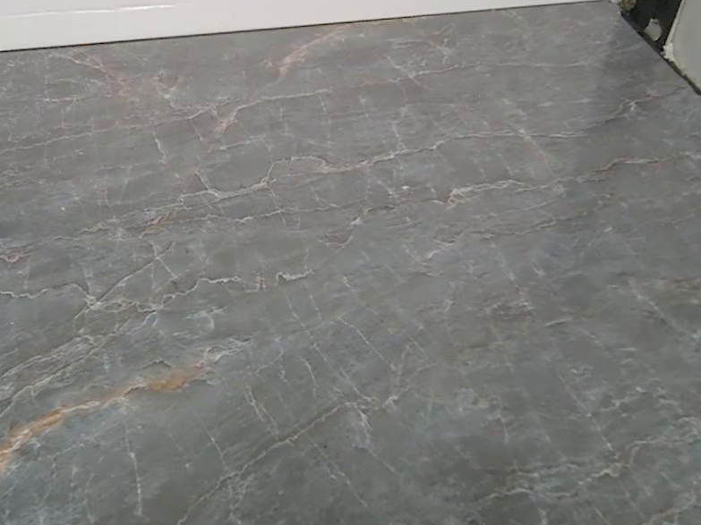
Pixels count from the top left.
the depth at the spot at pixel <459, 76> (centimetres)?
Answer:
About 37.1 centimetres
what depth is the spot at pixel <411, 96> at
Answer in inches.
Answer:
About 14.1 inches
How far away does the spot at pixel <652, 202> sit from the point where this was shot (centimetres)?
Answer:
About 29.5 centimetres
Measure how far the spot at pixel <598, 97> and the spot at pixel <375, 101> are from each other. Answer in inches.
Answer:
About 5.0 inches
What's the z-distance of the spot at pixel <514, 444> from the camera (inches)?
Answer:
About 8.4 inches
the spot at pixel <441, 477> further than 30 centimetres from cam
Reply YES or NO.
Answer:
NO
